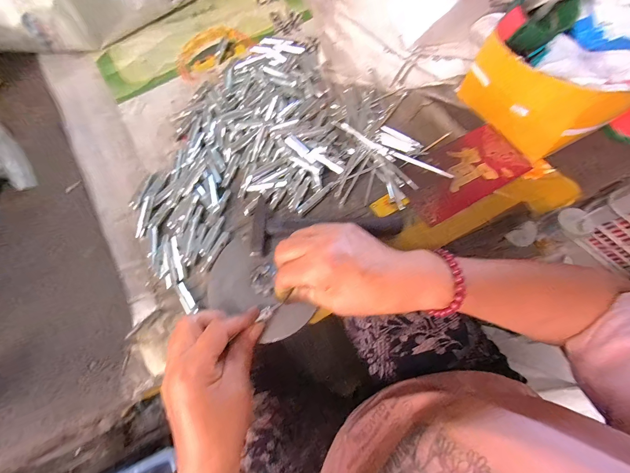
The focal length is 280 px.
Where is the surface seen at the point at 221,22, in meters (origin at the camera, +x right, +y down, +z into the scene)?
(-0.163, -0.372, 0.482)

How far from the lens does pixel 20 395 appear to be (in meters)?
0.286

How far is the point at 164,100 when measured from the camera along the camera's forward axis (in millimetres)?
436

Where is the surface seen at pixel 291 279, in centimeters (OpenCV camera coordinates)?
(-2.1, 3.9, 24.8)

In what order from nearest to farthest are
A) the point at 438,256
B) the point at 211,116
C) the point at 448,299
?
the point at 448,299 < the point at 438,256 < the point at 211,116

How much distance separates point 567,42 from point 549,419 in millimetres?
375

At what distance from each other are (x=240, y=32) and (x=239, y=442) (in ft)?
1.913

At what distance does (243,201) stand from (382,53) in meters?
0.337

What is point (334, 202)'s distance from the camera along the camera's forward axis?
353 mm

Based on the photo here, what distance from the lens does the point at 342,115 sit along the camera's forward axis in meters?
0.407

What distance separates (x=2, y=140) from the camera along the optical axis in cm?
40.7

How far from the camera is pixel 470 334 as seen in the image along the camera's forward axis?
1.374 feet

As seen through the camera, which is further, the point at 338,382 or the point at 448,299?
the point at 338,382

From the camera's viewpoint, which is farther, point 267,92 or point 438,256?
point 267,92

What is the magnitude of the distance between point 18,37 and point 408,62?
60.5cm

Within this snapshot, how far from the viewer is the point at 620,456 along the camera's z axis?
19.1 cm

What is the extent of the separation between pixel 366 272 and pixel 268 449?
0.974 ft

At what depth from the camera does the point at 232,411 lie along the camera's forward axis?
23.2 centimetres

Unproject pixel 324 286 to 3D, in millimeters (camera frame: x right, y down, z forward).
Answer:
(9, 43, 239)

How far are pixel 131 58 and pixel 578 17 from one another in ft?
2.026

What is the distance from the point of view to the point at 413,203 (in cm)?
34.9

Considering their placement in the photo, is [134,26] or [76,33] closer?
[76,33]

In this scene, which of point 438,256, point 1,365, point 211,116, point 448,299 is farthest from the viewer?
point 211,116
